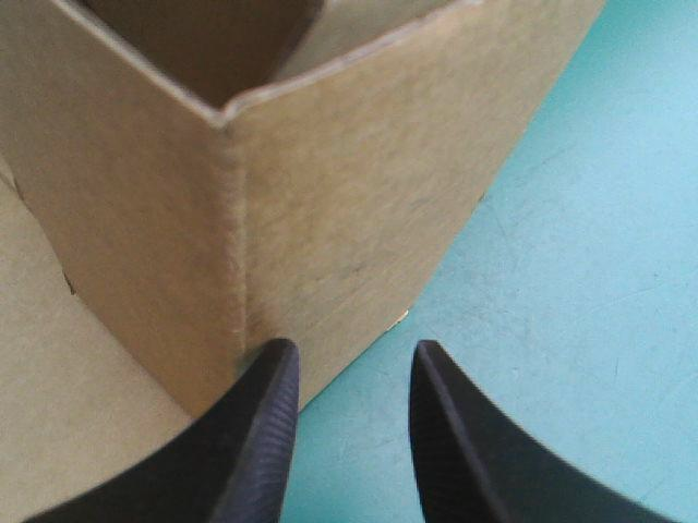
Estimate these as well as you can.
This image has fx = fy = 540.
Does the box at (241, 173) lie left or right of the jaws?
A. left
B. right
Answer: A. left
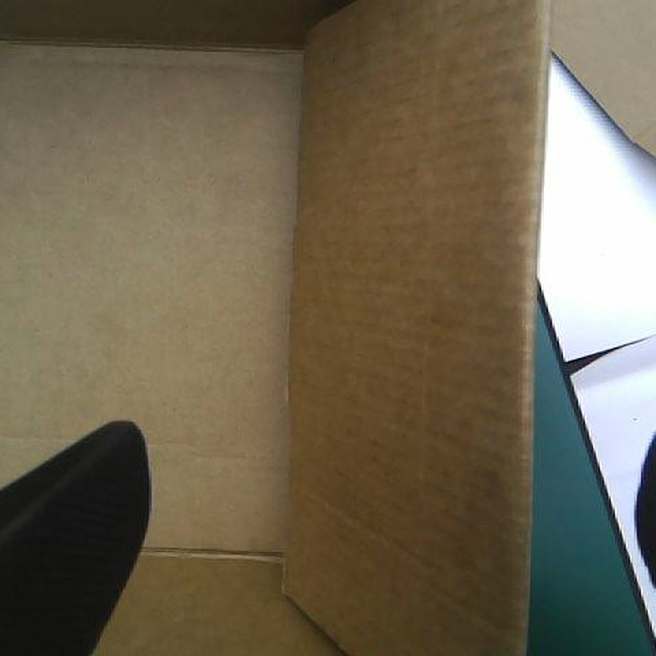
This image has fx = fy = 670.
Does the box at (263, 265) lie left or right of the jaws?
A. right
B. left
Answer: B. left
